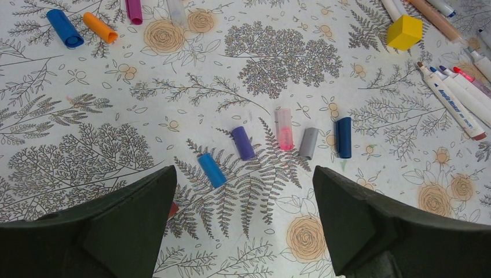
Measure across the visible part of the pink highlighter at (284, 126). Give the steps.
Actual size: about 4.1 cm
Endpoints: (283, 109), (286, 150)
Apparent size = sqrt((286 - 283)^2 + (150 - 109)^2) = 41 px
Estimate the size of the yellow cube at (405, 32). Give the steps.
Actual size: about 3.8 cm
Endpoints: (388, 27), (421, 38)
Apparent size = sqrt((421 - 388)^2 + (38 - 27)^2) = 35 px
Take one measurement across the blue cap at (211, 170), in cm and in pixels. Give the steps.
Actual size: about 3.0 cm
Endpoints: (202, 156), (221, 184)
Apparent size = sqrt((221 - 202)^2 + (184 - 156)^2) = 34 px
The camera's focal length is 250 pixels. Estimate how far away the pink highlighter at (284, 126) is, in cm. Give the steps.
Depth = focal length * actual size / apparent size = 250 * 4.1 / 41 = 25.0 cm
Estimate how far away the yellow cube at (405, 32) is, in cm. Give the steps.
Depth = focal length * actual size / apparent size = 250 * 3.8 / 35 = 27.1 cm
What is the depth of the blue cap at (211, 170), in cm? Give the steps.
Depth = focal length * actual size / apparent size = 250 * 3.0 / 34 = 22.1 cm
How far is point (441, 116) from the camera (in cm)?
28.8
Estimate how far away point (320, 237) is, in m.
0.229
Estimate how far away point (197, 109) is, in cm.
23.6
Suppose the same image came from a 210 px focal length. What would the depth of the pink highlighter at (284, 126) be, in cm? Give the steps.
Depth = focal length * actual size / apparent size = 210 * 4.1 / 41 = 21.0 cm
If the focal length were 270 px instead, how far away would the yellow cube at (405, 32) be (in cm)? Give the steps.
Depth = focal length * actual size / apparent size = 270 * 3.8 / 35 = 29.3 cm
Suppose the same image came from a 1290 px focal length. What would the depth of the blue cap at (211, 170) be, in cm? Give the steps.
Depth = focal length * actual size / apparent size = 1290 * 3.0 / 34 = 113.8 cm
